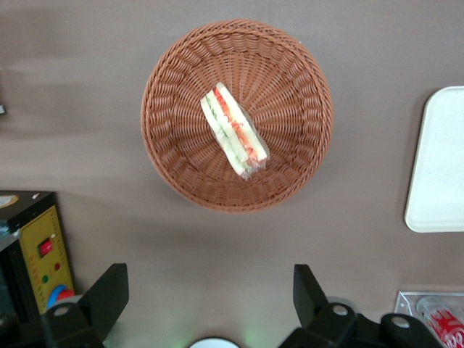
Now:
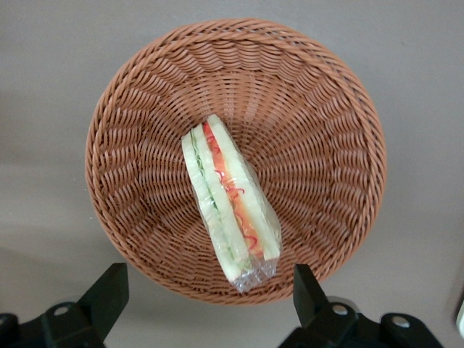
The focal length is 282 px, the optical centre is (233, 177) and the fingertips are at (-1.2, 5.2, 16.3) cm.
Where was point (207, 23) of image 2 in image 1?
[211, 24]
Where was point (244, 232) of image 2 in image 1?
[245, 146]
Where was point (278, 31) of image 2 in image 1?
[254, 25]
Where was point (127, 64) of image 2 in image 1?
[164, 54]
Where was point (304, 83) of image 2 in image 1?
[275, 56]
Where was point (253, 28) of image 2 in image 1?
[239, 25]
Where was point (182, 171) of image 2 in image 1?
[201, 124]
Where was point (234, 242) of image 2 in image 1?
[239, 152]
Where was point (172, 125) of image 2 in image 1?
[192, 93]
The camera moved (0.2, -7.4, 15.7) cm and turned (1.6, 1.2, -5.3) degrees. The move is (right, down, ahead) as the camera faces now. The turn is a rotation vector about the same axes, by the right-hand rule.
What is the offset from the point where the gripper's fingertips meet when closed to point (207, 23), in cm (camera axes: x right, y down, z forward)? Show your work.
Match in image 1: (211, 24)
Lens distortion: small
With the camera's turn undone = (211, 24) rotated by (-1.6, -1.2, 5.3) degrees = (219, 32)
Disparity in x = 219 - 207 = 12 px
Pixels from centre = 219 - 233 = -14 px
Depth = (focal length × move right - pixels from centre × move ahead) / disparity = (282 × 0.2 - (-14) × 15.7) / 12 = (56.4 - (-219.8)) / 12 = 276.2 / 12 = 23.0 cm
Right of the camera ≈ -2.2 cm
Down from the camera ≈ -12.7 cm
Offset = (right, down, depth) - fingertips = (-2.2, -12.7, 23.0) - (-1.2, 5.2, 16.3) = (-1.0, -17.9, 6.7) cm
Between the fingers? no
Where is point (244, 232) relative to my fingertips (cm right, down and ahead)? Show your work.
Match in image 1: (245, 146)
Lens distortion: small
With the camera's turn undone = (245, 146) rotated by (-1.6, -1.2, 5.3) degrees = (242, 155)
Disparity in y = 155 - 232 = -77 px
Pixels from centre = 155 - 177 = -22 px
Depth = (focal length × move down - pixels from centre × move ahead) / disparity = (282 × (-7.4) - (-22) × 15.7) / (-77) = (-2086.8 - (-345.4)) / (-77) = -1741.4 / (-77) = 22.6 cm
Right of the camera = (x - centre x) × depth / focal length = (244 - 233) × 22.6 / 282 = 0.9 cm
Down from the camera = (y - centre y) × depth / focal length = (232 - 177) × 22.6 / 282 = 4.4 cm
Offset = (right, down, depth) - fingertips = (0.9, 4.4, 22.6) - (-1.2, 5.2, 16.3) = (2.1, -0.8, 6.3) cm
Between the fingers? no
